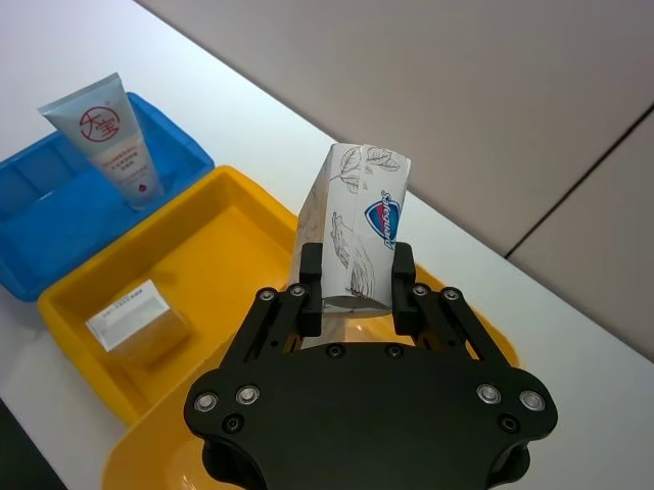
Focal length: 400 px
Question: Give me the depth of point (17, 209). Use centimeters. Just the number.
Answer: 49.2

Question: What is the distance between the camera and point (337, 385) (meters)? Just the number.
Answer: 0.122

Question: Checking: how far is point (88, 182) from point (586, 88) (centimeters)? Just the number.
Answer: 55.3

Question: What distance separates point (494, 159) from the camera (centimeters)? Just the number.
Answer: 38.7

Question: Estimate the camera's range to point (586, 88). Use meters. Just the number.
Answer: 0.285

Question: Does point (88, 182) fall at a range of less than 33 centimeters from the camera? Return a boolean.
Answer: false

